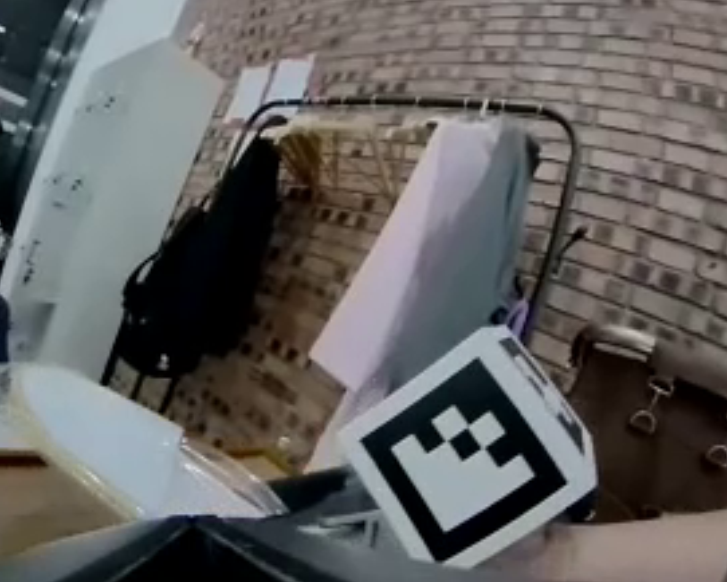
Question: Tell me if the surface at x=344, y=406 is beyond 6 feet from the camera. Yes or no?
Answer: no

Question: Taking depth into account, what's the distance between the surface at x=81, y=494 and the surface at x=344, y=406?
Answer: roughly 1.8 feet

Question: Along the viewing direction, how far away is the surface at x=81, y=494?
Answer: roughly 1.0 feet

